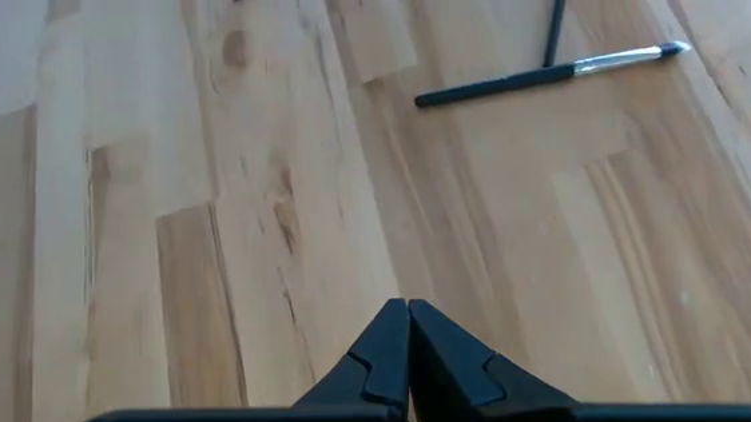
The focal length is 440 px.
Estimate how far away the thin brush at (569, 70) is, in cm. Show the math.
Real size ≈ 13.6 cm
Endpoints: (416, 104), (688, 45)
Size in pixels = √((688 − 416)² + (104 − 45)²) = 278 px
Distance from the camera = focal length × real size ÷ size in pixels = 440 × 13.6 ÷ 278 = 21.5 cm
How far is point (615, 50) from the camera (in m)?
0.221
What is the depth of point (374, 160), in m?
0.234
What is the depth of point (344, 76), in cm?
25.3
